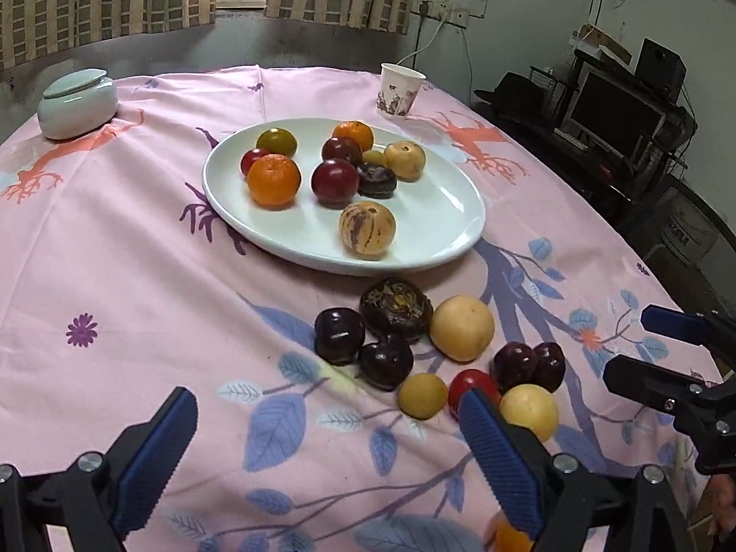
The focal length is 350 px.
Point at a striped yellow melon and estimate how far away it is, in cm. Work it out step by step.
Position in the image: (367, 230)
Edges: (338, 230), (395, 230)
Apparent size = 395 - 338 = 57 px
Physical size ≈ 4.1 cm
Depth = focal length * physical size / apparent size = 350 * 4.1 / 57 = 25.2 cm
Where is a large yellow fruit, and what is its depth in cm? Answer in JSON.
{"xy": [462, 328], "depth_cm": 20.5}
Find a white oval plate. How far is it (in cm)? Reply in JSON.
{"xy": [447, 227], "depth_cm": 30.5}
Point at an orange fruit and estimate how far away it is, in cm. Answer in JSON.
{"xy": [511, 545], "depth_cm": 11.8}
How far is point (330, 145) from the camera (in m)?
0.324
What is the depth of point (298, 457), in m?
0.163
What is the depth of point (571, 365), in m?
0.223
